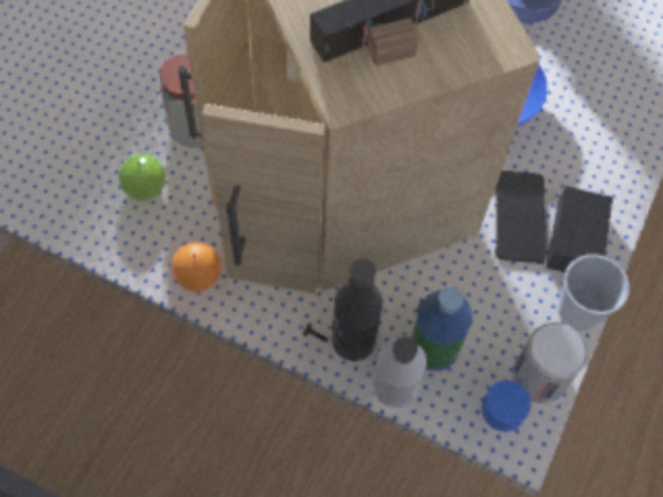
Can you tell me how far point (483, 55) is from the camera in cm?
105.6

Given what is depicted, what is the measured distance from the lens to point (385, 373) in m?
1.227

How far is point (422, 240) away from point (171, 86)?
407mm

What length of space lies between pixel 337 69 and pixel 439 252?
44.6 cm

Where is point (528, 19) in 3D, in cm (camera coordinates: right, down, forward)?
(31.7, -36.7, 158.4)

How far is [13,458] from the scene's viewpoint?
1874mm

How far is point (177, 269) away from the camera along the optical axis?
1336 mm

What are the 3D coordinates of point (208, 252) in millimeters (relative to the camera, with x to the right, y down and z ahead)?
(-166, 6, 1343)

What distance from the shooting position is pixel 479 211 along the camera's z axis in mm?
1351

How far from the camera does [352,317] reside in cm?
121.1

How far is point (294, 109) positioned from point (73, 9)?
1.767 feet

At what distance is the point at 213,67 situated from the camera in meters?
1.168

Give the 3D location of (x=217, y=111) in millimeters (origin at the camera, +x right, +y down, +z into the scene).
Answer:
(-118, -141, 1016)

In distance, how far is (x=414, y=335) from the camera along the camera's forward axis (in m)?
1.295

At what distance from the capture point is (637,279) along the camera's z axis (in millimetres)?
2070
